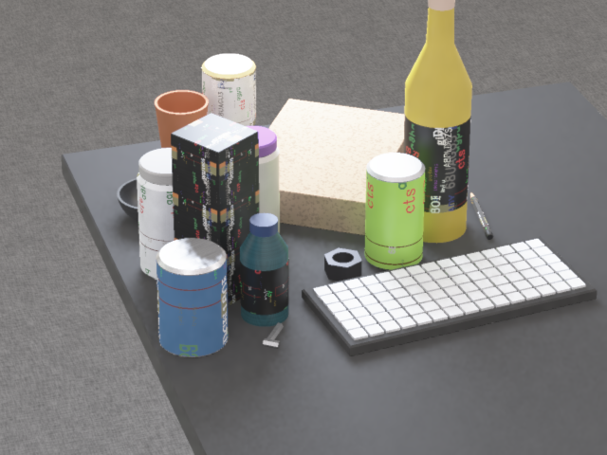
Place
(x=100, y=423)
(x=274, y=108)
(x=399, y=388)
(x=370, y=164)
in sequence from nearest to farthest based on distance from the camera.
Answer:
(x=399, y=388) < (x=370, y=164) < (x=100, y=423) < (x=274, y=108)

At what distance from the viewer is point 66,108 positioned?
15.117 feet

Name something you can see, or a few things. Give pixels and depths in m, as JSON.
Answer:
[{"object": "can", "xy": [192, 298], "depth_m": 2.293}, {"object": "pencil", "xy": [481, 217], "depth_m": 2.585}]

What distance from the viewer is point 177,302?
2.30 metres

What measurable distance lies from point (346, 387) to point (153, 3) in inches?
114.40

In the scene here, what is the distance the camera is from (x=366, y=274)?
2.49 meters

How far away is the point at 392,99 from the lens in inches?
182.97

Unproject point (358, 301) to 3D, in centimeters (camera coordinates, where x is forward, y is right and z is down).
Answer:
(240.2, 6.0, 8.2)

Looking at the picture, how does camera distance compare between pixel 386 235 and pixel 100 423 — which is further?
pixel 100 423

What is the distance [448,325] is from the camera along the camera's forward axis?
237.0cm

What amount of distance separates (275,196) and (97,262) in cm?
157.7

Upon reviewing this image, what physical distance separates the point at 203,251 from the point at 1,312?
1652mm

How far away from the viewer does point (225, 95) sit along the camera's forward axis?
2671 mm

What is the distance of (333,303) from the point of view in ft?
7.87

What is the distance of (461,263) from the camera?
2.48m

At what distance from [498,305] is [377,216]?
17.4 cm

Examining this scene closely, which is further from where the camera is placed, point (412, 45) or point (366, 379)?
point (412, 45)

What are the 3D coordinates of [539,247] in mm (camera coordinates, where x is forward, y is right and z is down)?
(2505, 269, 23)
